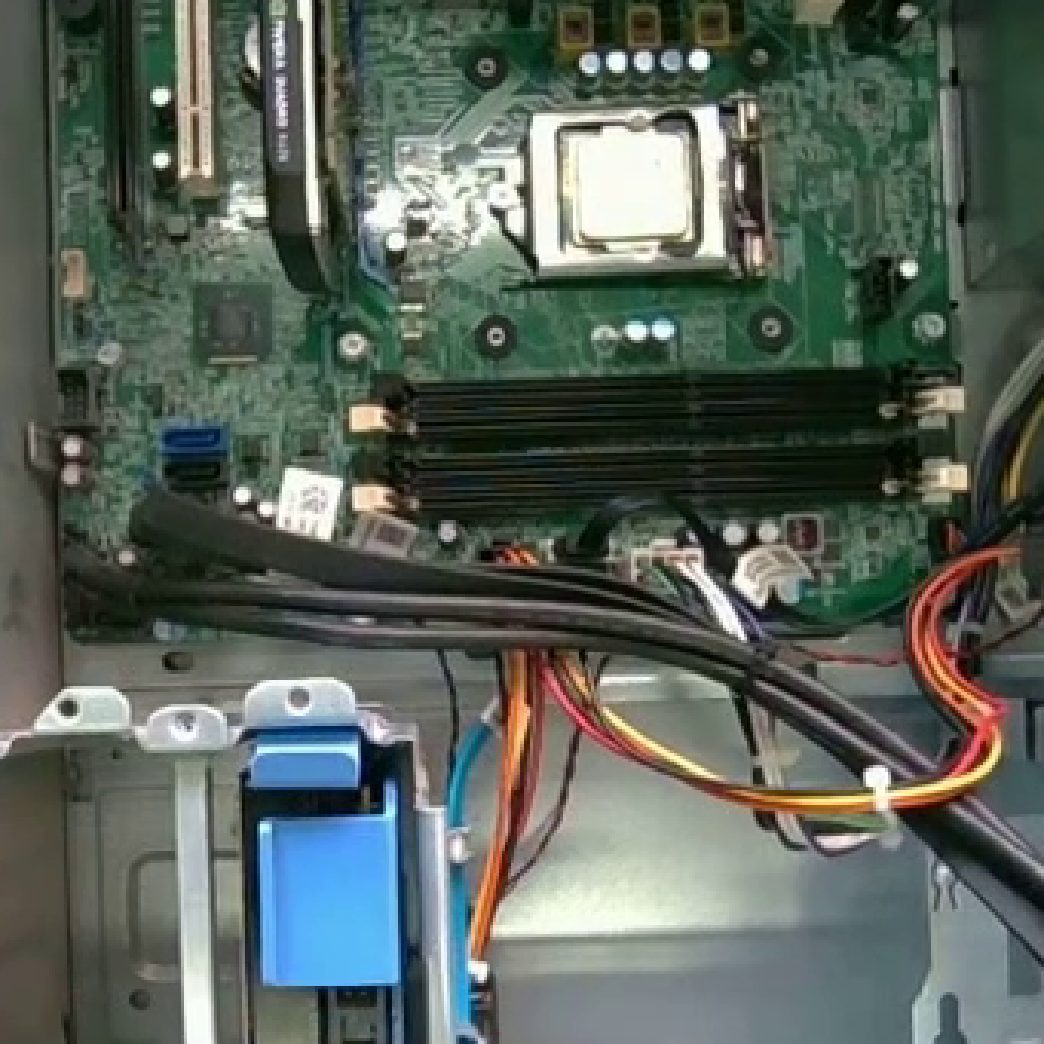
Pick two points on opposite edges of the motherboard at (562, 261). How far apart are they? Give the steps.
Real size ≈ 24.3 cm
Edge pixels: (59, 261), (947, 261)
Size in pixels = 947 - 59 = 888 px
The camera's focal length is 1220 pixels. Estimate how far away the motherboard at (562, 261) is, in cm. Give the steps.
Distance from the camera = focal length × real size / size in pixels = 1220 × 24.3 / 888 = 33.4 cm
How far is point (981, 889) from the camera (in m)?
0.243
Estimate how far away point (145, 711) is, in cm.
32.6
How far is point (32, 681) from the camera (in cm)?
30.0
